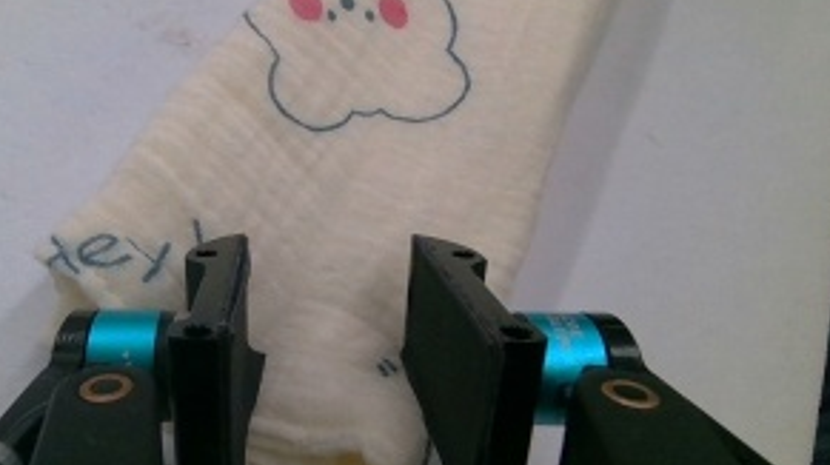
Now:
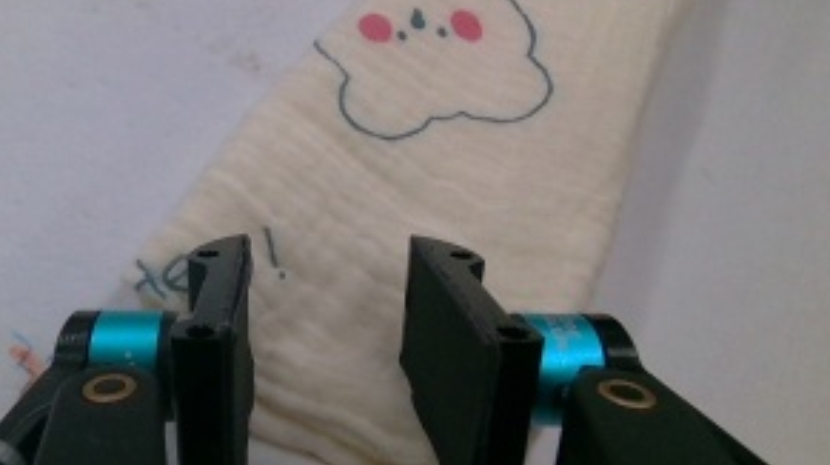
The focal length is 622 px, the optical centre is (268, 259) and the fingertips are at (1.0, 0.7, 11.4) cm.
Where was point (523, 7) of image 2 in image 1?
out of view
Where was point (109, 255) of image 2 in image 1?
[26, 236]
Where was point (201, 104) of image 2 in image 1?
[128, 81]
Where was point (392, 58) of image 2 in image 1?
[321, 40]
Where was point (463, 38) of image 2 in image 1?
[389, 24]
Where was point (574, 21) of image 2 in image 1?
[496, 10]
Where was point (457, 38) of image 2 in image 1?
[384, 24]
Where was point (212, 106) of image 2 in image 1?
[140, 84]
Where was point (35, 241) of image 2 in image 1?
out of view
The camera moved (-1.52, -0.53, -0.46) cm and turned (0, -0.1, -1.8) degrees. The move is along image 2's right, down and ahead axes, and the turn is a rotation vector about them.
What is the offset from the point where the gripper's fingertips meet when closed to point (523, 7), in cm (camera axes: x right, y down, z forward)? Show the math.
Same point in image 1: out of view, so can't triangulate
Estimated depth ≈ 16.9 cm
Right of the camera = (x - centre x) * depth / focal length = (523 - 268) * 16.9 / 622 = 6.9 cm
Down from the camera = (y - centre y) * depth / focal length = (7 - 259) * 16.9 / 622 = -6.8 cm
Offset = (right, down, depth) - fingertips = (6.9, -6.8, 16.9) - (1.0, 0.7, 11.4) = (5.9, -7.5, 5.5) cm
Between the fingers? no
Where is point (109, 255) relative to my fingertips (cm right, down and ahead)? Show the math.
Same point in image 1: (26, 236)
Lens distortion: small
With the camera's turn undone = (26, 236) rotated by (0, 0.1, 1.8) degrees = (28, 228)
Disparity in x = 28 - 109 = -81 px
Pixels from centre = 28 - 268 = -240 px
Depth = (focal length * move right - pixels from centre * move ahead) / disparity = (622 * (-1.52) - (-240) * (-0.46)) / (-81) = (-945.44 - 110.4) / (-81) = -1055.84 / (-81) = 13.0 cm
Right of the camera = (x - centre x) * depth / focal length = (109 - 268) * 13.0 / 622 = -3.3 cm
Down from the camera = (y - centre y) * depth / focal length = (255 - 259) * 13.0 / 622 = -0.1 cm
Offset = (right, down, depth) - fingertips = (-3.3, -0.1, 13.0) - (1.0, 0.7, 11.4) = (-4.3, -0.8, 1.6) cm
Between the fingers? no
